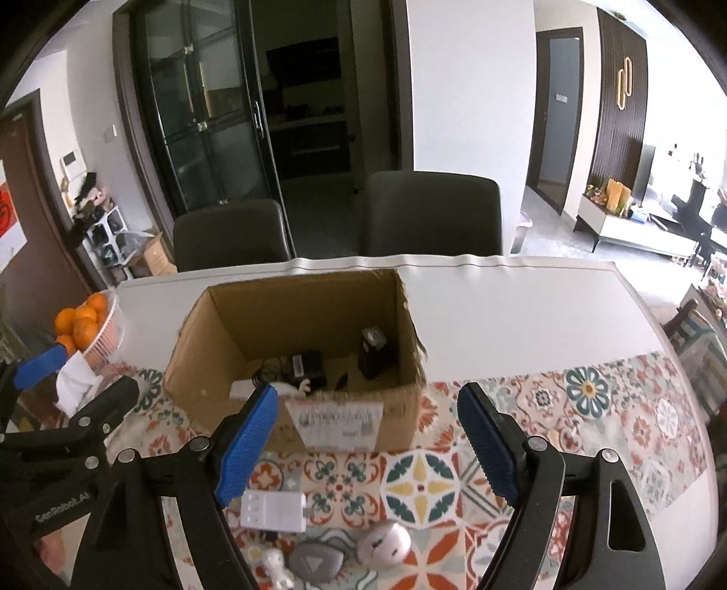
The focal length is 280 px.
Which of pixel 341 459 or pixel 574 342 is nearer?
pixel 341 459

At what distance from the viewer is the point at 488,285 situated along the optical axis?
49.4 cm

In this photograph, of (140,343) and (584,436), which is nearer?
(584,436)

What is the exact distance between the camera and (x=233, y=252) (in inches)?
24.82

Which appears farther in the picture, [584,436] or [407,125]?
[407,125]

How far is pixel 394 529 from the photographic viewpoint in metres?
0.21

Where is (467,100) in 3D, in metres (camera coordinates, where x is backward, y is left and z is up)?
(-0.926, -0.448, 0.948)

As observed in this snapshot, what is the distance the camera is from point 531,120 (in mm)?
940

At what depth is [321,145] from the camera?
2.72m

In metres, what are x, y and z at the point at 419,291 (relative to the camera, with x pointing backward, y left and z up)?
(-0.494, -0.092, 0.037)

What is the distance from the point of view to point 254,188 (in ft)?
4.54

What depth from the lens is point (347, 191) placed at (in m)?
2.65

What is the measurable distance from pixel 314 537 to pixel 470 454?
20.4 cm

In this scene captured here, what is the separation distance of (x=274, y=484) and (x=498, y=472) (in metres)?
0.30

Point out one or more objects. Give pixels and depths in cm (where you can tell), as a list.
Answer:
- grey rounded gadget (315, 563)
- white rounded gadget (386, 547): 19.9 cm

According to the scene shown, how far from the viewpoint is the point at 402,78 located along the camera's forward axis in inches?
34.29

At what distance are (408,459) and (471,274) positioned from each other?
1.209ft

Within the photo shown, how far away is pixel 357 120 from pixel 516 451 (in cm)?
157.8
